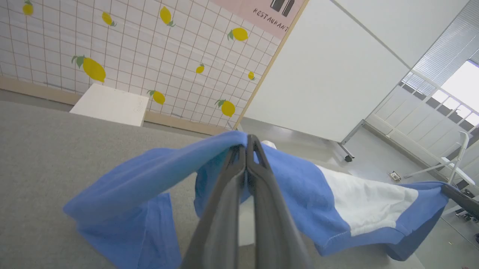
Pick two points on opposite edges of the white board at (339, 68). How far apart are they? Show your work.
True size ≈ 78.5 cm
Edge pixels: (303, 132), (362, 28)
Size in pixels = √((362 − 303)² + (132 − 28)²) = 120 px
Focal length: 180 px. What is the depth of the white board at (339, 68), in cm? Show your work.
Depth = focal length × true size / size in pixels = 180 × 78.5 / 120 = 117.8 cm
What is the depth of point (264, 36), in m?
0.786
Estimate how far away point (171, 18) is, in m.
0.668
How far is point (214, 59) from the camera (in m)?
0.800
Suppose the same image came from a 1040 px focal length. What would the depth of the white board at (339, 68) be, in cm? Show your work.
Depth = focal length × true size / size in pixels = 1040 × 78.5 / 120 = 680.3 cm
